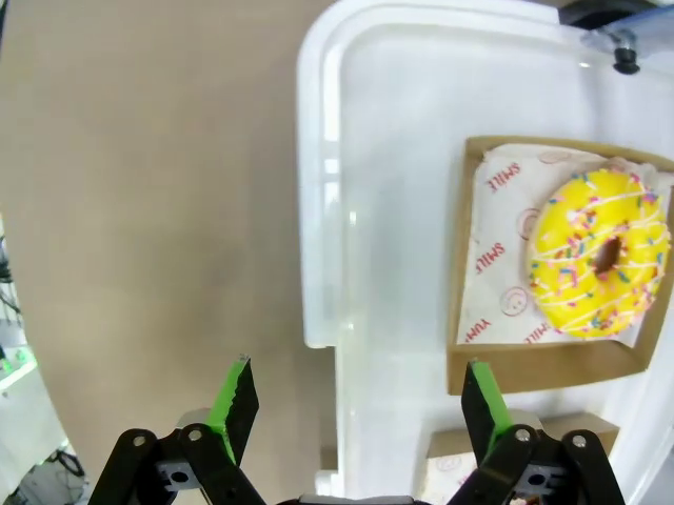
Input: i need the depth for the yellow donut at (599, 256)
Round it. Write numbers in words.
Output: seven inches
Input: Now determine: point (434, 476) or point (476, 69), which is farther from the camera?
Output: point (434, 476)
Input: Which would the camera see as farther away: point (264, 62) or point (86, 337)?
Output: point (86, 337)
